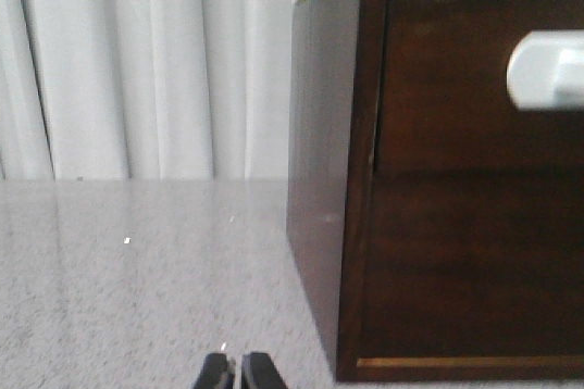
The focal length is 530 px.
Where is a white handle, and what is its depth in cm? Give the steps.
Location: (546, 64)
Opposite edges: (545, 32), (545, 109)
Span in the image = 109 − 32 = 77 px
Real span ≈ 3.3 cm
Depth = focal length × real span ÷ span in the image = 530 × 3.3 ÷ 77 = 22.7 cm
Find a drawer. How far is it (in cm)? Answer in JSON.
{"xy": [449, 118], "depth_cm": 25.3}
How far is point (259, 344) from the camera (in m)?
0.339
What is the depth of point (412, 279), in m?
0.279
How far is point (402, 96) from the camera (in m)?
0.249
